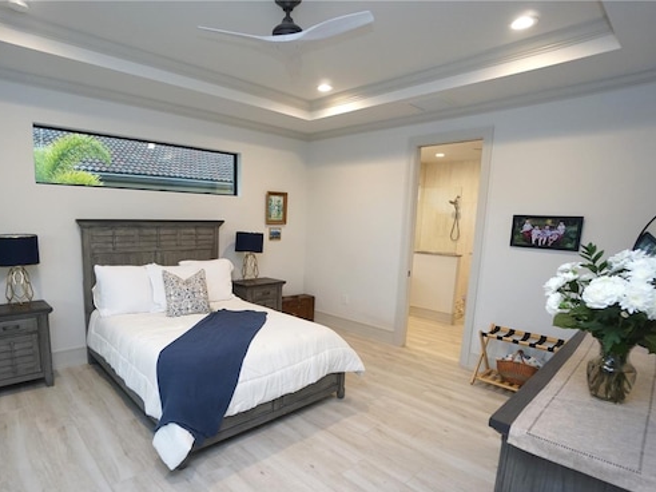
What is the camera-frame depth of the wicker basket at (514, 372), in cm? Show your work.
Edges: (496, 361), (537, 371)
Real size across the view ≈ 37.2 cm
Apparent size = √((537 - 496)² + (371 - 361)²) = 42 px
Focal length ≈ 390 px
Distance from the camera = focal length · real size / apparent size = 390 · 37.2 / 42 = 345.4 cm
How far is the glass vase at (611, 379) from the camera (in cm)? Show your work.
Edges: (600, 347), (600, 400)
Real size across the view ≈ 19.3 cm
Apparent size = 400 - 347 = 53 px
Distance from the camera = focal length · real size / apparent size = 390 · 19.3 / 53 = 142.0 cm
